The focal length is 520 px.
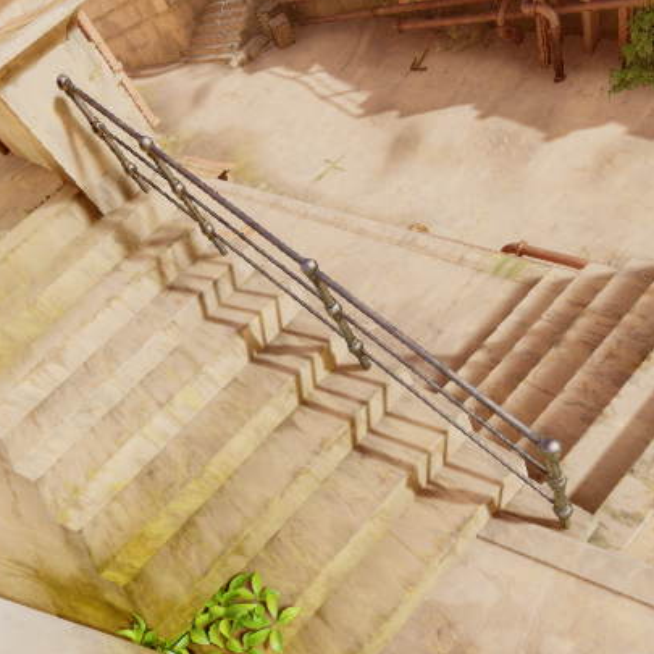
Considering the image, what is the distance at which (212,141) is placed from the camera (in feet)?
51.3

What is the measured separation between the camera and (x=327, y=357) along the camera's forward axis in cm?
376

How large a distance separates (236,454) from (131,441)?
2.43ft

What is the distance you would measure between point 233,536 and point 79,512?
1.15m

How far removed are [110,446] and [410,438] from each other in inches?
82.8

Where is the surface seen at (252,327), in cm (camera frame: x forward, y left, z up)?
(387, 56, -3)

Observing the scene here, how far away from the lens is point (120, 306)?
417 cm

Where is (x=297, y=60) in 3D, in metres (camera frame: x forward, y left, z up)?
(16.30, 0.87, 7.56)

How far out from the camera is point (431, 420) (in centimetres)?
342

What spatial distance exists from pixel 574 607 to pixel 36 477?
3.68 metres

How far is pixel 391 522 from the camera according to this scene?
3.27m

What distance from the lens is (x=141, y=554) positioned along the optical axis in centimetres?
327

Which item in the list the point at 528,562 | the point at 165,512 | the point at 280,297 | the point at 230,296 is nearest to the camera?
the point at 528,562

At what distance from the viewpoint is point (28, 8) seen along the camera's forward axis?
45.7 ft

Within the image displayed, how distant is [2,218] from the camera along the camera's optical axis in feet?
18.6

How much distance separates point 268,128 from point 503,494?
1375 cm

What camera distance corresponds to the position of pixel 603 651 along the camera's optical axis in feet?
8.26

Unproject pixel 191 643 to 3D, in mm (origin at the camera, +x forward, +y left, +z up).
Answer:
(3001, 861, -2005)

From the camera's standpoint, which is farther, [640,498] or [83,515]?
[83,515]

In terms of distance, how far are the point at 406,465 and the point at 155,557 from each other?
1.80 m

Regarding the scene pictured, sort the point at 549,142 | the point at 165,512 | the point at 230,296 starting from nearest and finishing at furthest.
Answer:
1. the point at 165,512
2. the point at 230,296
3. the point at 549,142

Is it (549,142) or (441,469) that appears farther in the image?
(549,142)

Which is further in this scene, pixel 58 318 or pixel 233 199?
pixel 233 199
